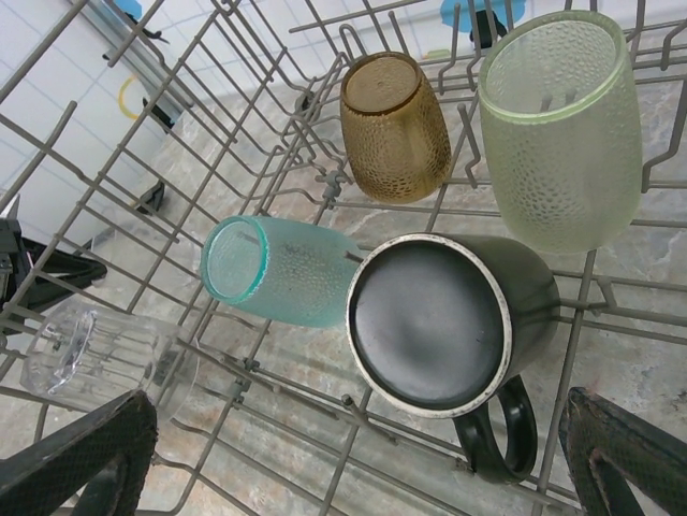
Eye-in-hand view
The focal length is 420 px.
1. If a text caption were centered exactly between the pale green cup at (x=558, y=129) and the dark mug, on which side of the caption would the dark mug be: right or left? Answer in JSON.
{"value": "left"}
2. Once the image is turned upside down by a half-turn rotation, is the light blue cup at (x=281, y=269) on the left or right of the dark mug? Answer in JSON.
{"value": "right"}
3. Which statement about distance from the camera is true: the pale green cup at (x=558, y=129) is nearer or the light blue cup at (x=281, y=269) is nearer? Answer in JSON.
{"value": "the pale green cup is nearer"}
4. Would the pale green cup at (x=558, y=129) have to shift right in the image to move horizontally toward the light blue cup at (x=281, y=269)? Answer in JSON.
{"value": "no"}
